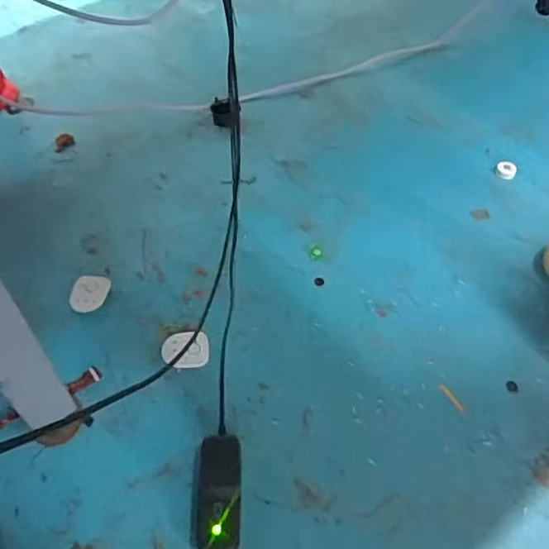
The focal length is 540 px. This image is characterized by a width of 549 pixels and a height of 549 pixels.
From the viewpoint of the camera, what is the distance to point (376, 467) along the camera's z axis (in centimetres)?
60.1

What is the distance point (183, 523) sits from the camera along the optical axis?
57.9 centimetres

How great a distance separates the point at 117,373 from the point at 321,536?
0.302m

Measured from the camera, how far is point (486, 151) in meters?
0.928

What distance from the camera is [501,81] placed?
1.058m

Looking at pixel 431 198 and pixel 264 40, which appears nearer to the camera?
pixel 431 198

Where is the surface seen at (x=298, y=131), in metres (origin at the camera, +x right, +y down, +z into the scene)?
(0.043, -0.260, 0.973)

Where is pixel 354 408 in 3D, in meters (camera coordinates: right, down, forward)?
(0.096, 0.160, 0.645)

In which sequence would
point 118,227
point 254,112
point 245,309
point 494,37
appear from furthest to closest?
point 494,37
point 254,112
point 118,227
point 245,309

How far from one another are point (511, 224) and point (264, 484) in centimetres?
52.5

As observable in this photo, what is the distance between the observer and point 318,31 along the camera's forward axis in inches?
45.54

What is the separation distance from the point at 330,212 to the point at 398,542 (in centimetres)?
46.8

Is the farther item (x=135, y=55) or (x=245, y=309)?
(x=135, y=55)

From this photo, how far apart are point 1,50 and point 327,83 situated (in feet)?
2.464

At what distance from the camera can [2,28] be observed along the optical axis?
1.276 meters

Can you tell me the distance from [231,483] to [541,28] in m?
1.117

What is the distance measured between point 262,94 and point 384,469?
0.721 meters

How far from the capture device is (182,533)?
1.878 feet

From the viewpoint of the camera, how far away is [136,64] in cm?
111.2

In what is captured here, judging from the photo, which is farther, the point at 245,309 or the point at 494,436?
the point at 245,309

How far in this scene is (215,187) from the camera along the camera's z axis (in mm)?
876

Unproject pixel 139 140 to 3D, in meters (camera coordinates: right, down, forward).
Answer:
(-0.242, -0.239, 0.962)

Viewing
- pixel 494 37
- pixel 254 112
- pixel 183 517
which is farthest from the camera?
pixel 494 37
